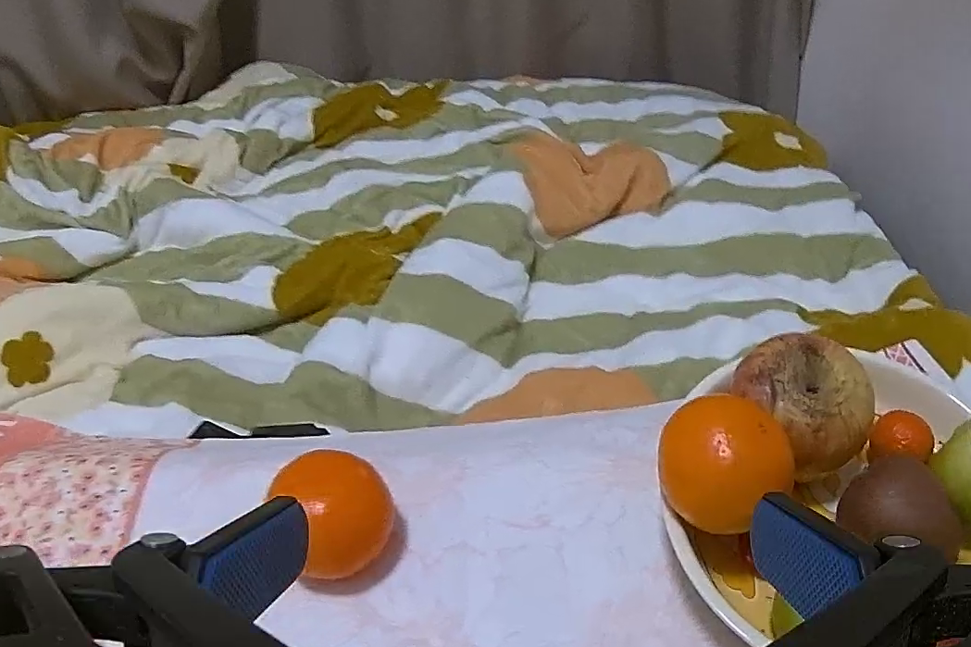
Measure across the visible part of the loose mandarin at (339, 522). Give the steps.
Real span ≈ 5.8 cm
Endpoints: (309, 449), (361, 574)
Apparent span = √((361 − 309)² + (574 − 449)²) = 135 px
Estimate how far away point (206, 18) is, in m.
1.04
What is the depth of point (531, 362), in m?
0.66
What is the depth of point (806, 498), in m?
0.32
